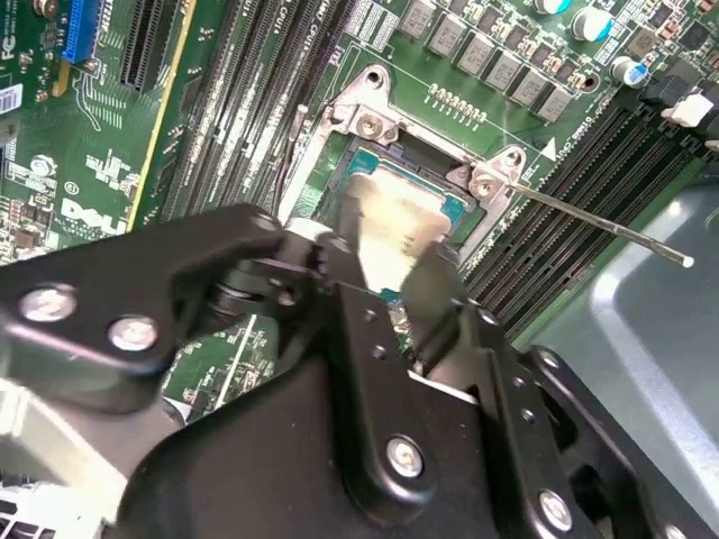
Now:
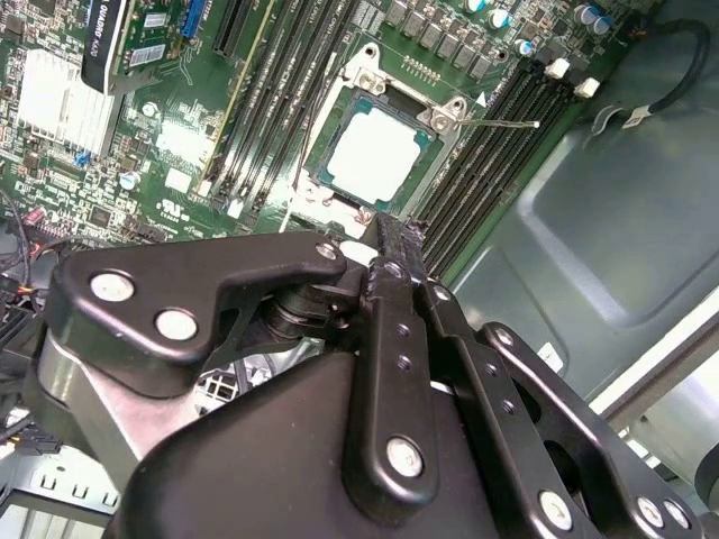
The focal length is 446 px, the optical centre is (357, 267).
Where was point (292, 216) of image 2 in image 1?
hidden
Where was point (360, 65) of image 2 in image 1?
[358, 101]
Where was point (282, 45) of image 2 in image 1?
[232, 70]
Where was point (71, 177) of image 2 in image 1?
out of view
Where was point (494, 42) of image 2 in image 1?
[579, 61]
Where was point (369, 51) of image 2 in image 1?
[372, 76]
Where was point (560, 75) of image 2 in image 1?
[692, 123]
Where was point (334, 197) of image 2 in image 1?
hidden
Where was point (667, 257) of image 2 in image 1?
out of view
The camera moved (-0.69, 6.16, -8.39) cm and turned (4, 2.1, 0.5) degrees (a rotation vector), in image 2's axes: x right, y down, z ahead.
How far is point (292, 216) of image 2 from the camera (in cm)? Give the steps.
Match in image 1: hidden, so can't triangulate
Estimated depth ≈ 27.5 cm
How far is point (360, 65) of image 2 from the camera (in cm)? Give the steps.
Match in image 1: (358, 101)
Lens distortion: small
With the camera's turn undone = (358, 101) rotated by (-4, -2.1, -0.5) degrees = (341, 136)
Shift in y = 136 - 65 = 71 px
Pixels from centre = 136 - 267 = -131 px
Depth = (focal length · move down - pixels from centre · move ahead) / shift = (446 · 6.16 - (-131) · (-8.39)) / 71 = (2747.36 - 1099.09) / 71 = 1648.27 / 71 = 23.2 cm
